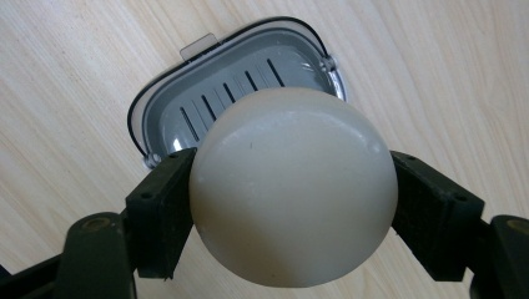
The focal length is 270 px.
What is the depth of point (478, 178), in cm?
24.3
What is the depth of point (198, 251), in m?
0.236
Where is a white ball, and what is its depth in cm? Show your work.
Pixel: (292, 183)
Edges: (190, 188), (396, 188)
Size in the image = 396 - 190 = 206 px
True size ~ 6.2 cm
Distance = focal length * true size / size in the image = 270 * 6.2 / 206 = 8.1 cm
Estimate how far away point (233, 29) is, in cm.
19.2
